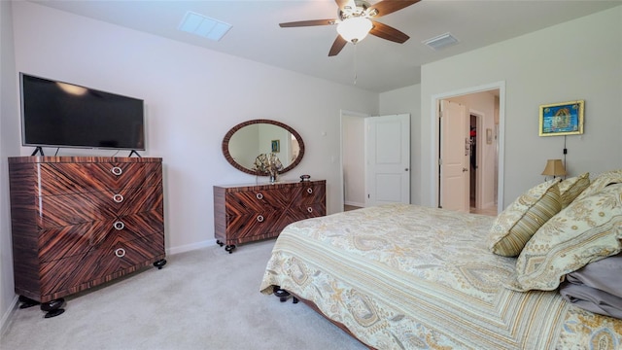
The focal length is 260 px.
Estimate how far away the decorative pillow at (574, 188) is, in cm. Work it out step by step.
Edge pixels: (560, 200), (589, 173)
Real size ≈ 19.9 cm
Size in the image = √((589 - 560)² + (200 - 173)²) = 40 px
Distance = focal length · real size / size in the image = 260 · 19.9 / 40 = 129.3 cm
